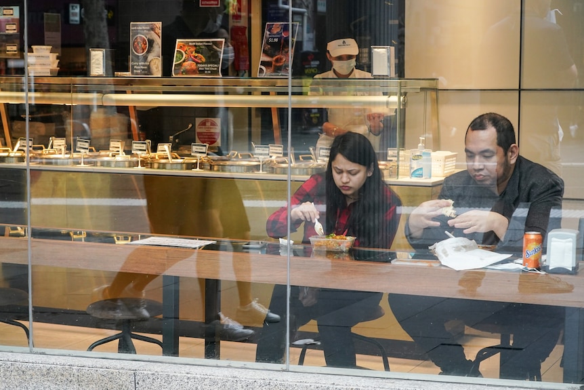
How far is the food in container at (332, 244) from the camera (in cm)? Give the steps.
Opposite edges: (310, 242), (353, 244)
Physical size ≈ 19.8 cm
Apparent size = √((353 - 310)² + (244 - 242)²) = 43 px
Focal length ≈ 1410 px
Depth = focal length · physical size / apparent size = 1410 · 19.8 / 43 = 649.3 cm
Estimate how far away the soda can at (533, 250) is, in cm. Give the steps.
Opposite edges: (532, 231), (531, 269)
Physical size ≈ 15.7 cm
Apparent size = √((532 - 531)² + (269 - 231)²) = 38 px
Depth = focal length · physical size / apparent size = 1410 · 15.7 / 38 = 582.6 cm
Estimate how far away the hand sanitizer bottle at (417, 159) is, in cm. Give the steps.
Opposite edges: (420, 136), (418, 178)
Physical size ≈ 22.8 cm
Apparent size = √((420 - 418)² + (178 - 136)²) = 42 px
Depth = focal length · physical size / apparent size = 1410 · 22.8 / 42 = 765.4 cm
